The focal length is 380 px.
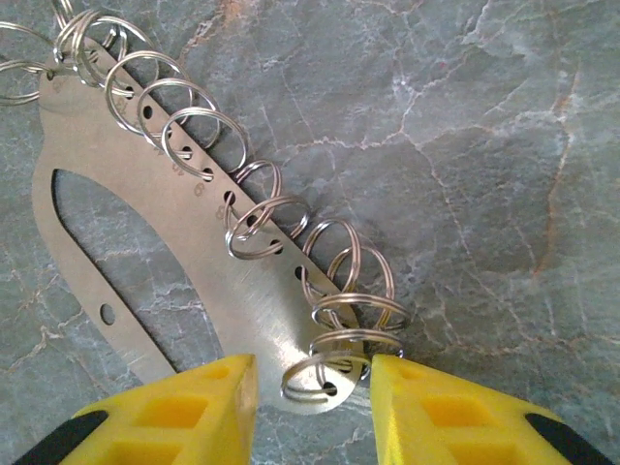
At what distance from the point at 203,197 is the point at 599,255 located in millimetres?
99

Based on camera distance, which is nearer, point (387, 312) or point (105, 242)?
point (387, 312)

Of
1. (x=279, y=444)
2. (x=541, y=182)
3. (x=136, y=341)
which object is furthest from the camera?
(x=136, y=341)

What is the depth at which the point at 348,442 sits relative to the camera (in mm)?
103

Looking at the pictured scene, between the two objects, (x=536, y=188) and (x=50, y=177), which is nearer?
(x=536, y=188)

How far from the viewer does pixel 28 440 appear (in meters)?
0.169

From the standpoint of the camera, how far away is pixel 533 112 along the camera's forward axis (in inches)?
3.07

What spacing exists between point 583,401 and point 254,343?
82 millimetres

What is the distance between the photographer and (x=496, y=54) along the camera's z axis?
8.0 centimetres

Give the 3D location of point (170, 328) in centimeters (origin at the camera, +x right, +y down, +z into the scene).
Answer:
(-4.8, 3.3, 12.6)

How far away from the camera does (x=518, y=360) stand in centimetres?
8.4

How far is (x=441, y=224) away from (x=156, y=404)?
0.070m

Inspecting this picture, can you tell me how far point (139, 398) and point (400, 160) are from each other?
7.4 centimetres

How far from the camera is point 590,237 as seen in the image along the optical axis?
76 millimetres

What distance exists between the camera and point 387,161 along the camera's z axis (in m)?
0.091

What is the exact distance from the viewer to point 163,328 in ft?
0.418

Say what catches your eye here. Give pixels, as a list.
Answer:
- end rings (354, 312)
- keyring (290, 374)

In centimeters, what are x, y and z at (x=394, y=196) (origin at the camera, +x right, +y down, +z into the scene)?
(2.0, -0.8, 9.1)
